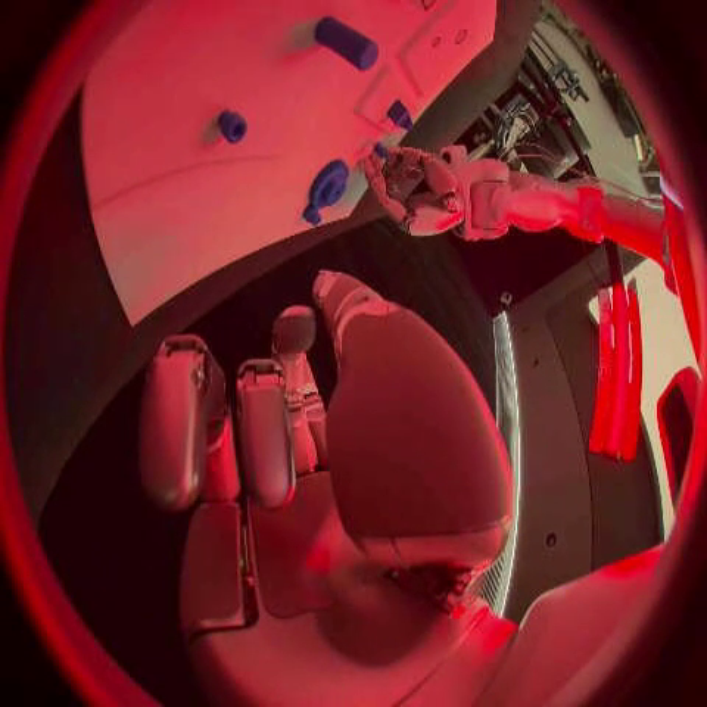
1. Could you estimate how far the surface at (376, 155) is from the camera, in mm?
235
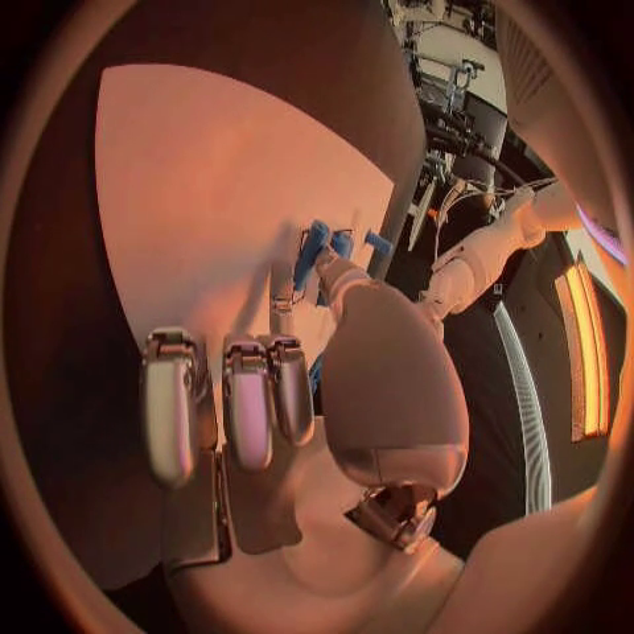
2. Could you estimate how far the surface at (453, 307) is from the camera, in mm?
320
